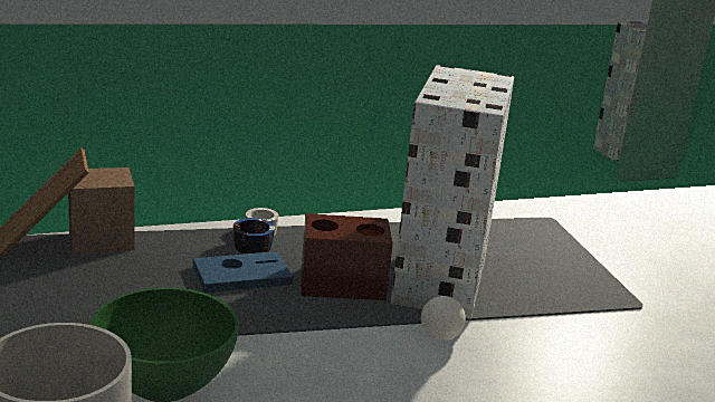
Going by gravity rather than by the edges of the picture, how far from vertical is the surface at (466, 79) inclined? 90 degrees
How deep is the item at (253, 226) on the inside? 0.019 m
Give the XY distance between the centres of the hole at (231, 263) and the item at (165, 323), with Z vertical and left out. 0.191 m
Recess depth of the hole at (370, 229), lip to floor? 0.006 m
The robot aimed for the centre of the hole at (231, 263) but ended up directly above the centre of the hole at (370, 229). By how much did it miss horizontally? 0.128 m
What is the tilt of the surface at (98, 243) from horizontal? 90 degrees
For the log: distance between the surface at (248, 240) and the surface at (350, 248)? 0.126 m
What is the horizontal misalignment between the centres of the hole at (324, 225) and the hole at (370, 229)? 0.043 m
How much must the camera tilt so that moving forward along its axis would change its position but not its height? 24 degrees
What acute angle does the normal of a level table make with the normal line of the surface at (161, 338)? 52 degrees
